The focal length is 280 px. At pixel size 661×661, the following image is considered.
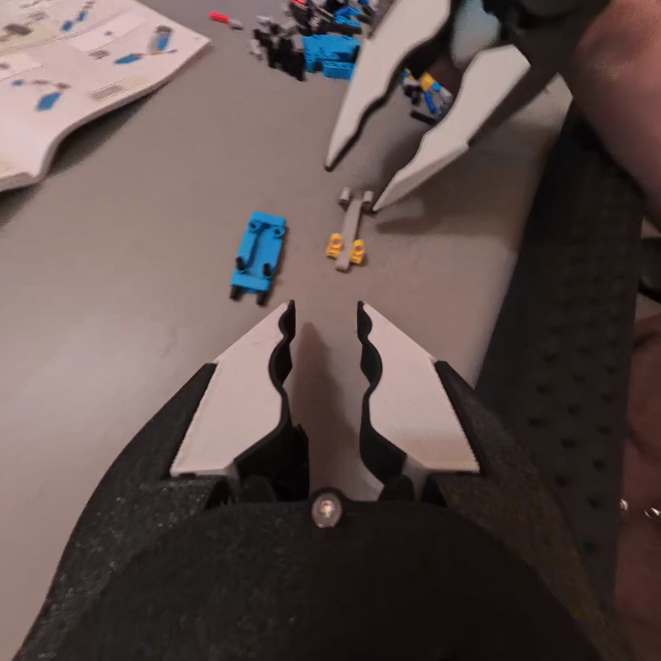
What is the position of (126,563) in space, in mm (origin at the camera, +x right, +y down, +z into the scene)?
(-35, 40, 48)

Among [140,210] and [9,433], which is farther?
[140,210]

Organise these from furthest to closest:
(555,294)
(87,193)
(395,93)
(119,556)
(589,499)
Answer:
(395,93) > (555,294) > (87,193) > (589,499) > (119,556)

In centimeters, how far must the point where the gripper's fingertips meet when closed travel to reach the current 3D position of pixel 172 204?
12.9

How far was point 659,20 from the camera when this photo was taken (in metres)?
0.19

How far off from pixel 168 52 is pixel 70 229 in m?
0.17

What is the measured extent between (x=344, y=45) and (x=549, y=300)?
29.4cm

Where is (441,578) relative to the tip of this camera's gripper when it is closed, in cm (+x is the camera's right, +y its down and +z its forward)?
(1.7, 5.3, -10.9)

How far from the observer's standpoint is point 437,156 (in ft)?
0.54

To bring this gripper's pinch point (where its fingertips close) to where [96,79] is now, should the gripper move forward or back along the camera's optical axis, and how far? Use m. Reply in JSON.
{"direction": "forward", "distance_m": 0.042}

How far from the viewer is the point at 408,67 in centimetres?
16.2

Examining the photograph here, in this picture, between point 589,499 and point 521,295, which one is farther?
point 521,295

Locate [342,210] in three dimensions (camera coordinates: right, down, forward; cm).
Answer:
(0.9, -9.0, 21.0)

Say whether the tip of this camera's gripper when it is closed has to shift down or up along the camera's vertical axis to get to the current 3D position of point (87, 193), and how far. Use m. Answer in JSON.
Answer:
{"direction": "up", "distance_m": 0.072}

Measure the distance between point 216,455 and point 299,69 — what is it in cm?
31.0

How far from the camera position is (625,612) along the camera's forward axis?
16.1 cm

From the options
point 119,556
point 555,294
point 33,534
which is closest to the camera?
point 119,556

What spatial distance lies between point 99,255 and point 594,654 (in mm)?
230

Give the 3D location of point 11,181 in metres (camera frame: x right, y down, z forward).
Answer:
(-0.182, -0.085, 0.158)

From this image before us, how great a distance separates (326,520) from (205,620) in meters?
0.02

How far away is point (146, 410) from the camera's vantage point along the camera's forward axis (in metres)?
0.14

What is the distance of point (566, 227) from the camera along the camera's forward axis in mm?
221

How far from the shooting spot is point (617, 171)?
0.26 meters

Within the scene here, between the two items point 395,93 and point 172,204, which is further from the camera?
point 395,93

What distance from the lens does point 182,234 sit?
0.583 feet

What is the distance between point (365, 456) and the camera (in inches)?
3.10

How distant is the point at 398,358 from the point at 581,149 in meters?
0.33
